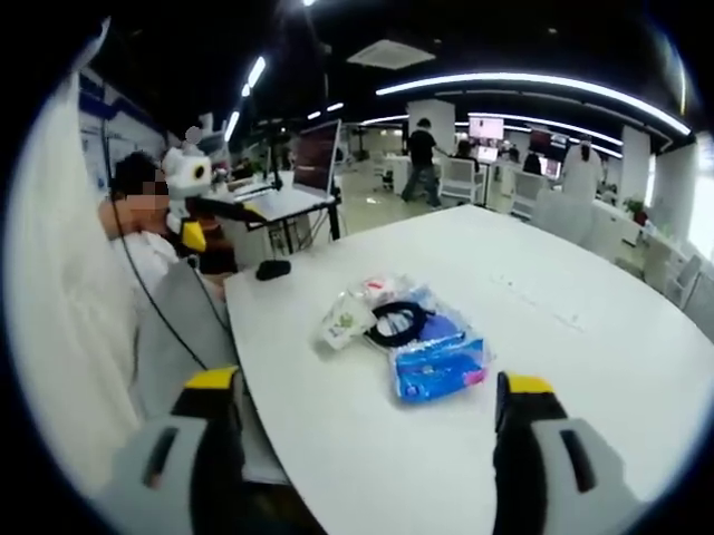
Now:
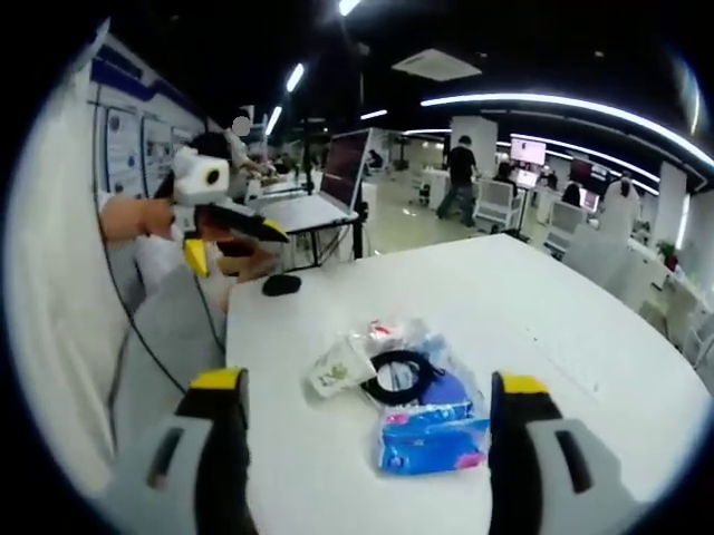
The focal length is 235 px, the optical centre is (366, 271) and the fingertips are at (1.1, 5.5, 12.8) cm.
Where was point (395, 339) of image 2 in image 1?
[387, 292]
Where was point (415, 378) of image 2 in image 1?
[410, 322]
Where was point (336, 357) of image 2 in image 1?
[341, 308]
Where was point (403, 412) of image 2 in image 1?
[407, 349]
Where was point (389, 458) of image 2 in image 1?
[406, 388]
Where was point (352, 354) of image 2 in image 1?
[356, 302]
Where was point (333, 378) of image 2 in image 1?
[341, 327]
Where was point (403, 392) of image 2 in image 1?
[402, 334]
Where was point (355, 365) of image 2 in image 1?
[359, 311]
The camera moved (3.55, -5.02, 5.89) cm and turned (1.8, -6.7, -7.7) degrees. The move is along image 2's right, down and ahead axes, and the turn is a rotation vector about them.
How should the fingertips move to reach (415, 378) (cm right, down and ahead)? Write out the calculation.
In image 1: (410, 322)
Lens distortion: too large to triangulate
Depth by eye ≈ 33.9 cm
Right of the camera ≈ 7.7 cm
Down from the camera ≈ 16.9 cm
From the fingertips = (right, down, depth) - fingertips = (7.7, 16.9, 33.9) - (1.1, 5.5, 12.8) = (6.6, 11.4, 21.1) cm
Between the fingers? no
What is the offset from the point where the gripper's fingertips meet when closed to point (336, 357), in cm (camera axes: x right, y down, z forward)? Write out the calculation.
In image 1: (341, 308)
Lens distortion: too large to triangulate
Depth by eye ≈ 30.0 cm
Right of the camera ≈ -4.1 cm
Down from the camera ≈ 11.5 cm
From the fingertips = (right, down, depth) - fingertips = (-4.1, 11.5, 30.0) - (1.1, 5.5, 12.8) = (-5.2, 6.0, 17.2) cm
Between the fingers? no
